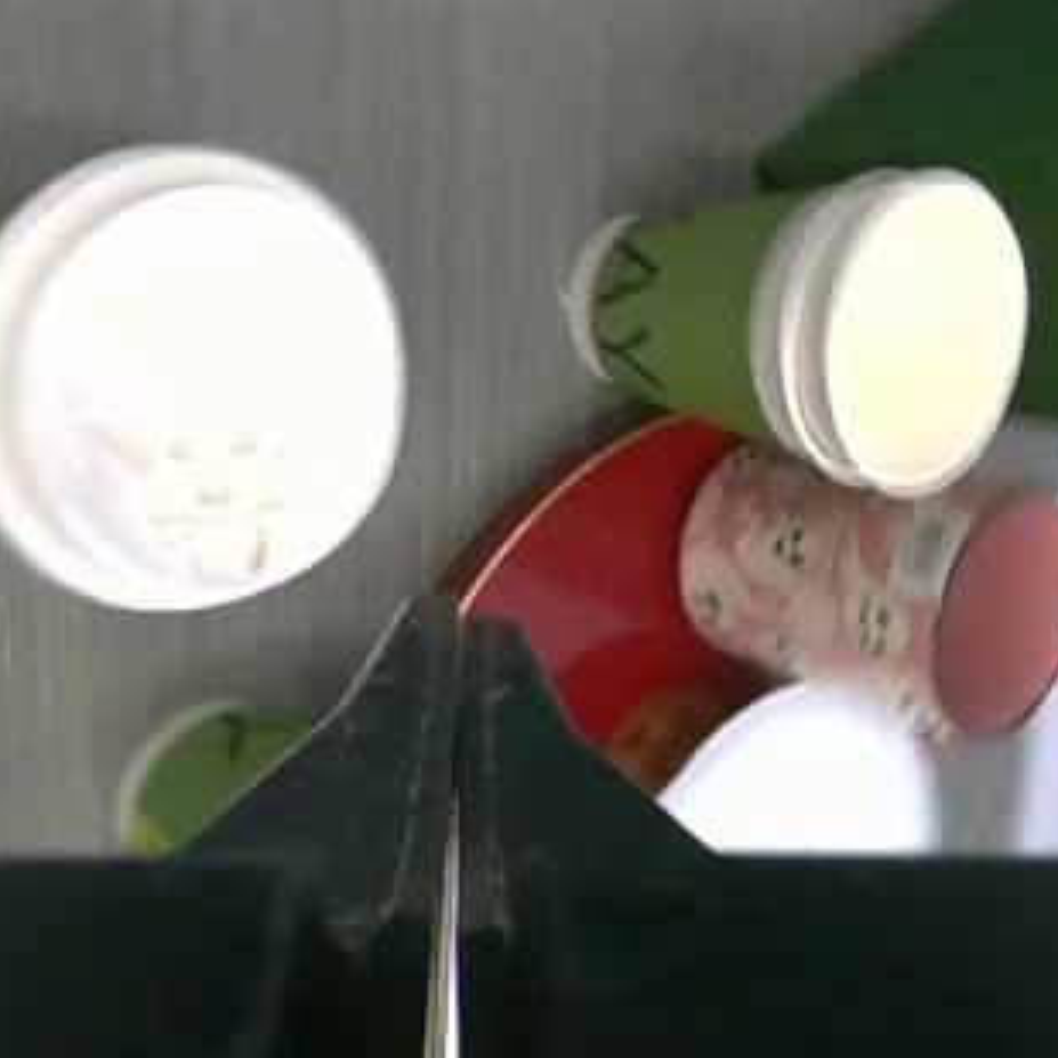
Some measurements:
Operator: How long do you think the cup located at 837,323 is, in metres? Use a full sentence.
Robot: The true length of the cup located at 837,323, not its pixel size, is 0.143 m.
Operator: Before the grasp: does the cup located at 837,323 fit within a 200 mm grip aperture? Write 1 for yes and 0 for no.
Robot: 1
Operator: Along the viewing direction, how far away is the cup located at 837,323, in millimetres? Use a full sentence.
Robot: Measured from the camera, the cup located at 837,323 is 352 mm away.
